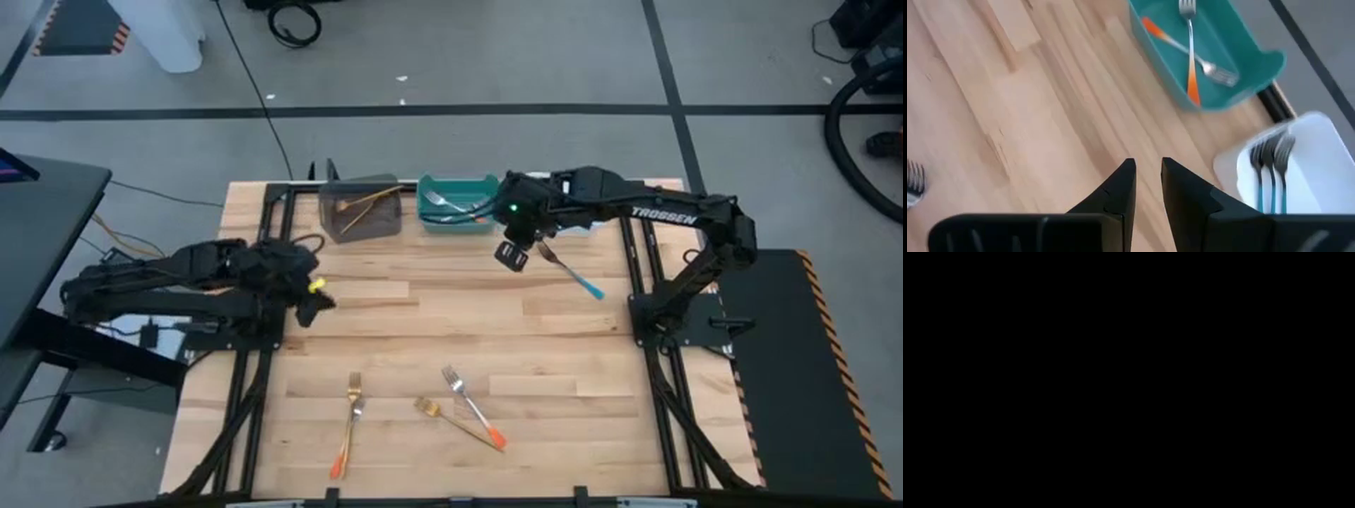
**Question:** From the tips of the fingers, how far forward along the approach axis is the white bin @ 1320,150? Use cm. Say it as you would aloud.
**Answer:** eighteen centimetres

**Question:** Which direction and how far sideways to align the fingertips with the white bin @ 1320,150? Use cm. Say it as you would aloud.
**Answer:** twenty-four centimetres to the right

